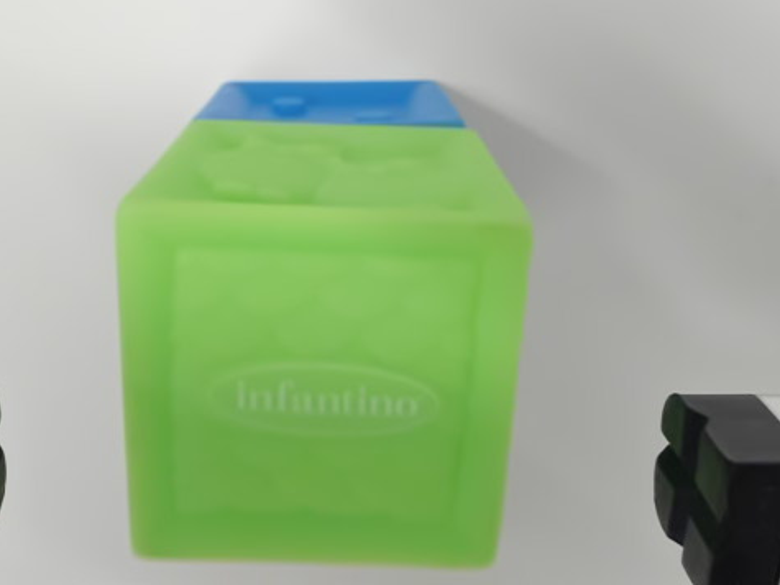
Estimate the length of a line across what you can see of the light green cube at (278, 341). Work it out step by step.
Real span: about 5.2 cm
Edges: (123, 336), (517, 349)
Span in pixels = sqrt((517 - 123)^2 + (349 - 336)^2) = 394 px
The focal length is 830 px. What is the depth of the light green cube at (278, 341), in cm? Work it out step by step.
Distance from the camera = focal length * real span / span in pixels = 830 * 5.2 / 394 = 11.0 cm
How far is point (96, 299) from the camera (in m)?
0.227
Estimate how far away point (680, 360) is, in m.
0.232
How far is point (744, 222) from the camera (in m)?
0.220
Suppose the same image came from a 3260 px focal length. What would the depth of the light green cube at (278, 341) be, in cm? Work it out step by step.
Distance from the camera = focal length * real span / span in pixels = 3260 * 5.2 / 394 = 43.0 cm
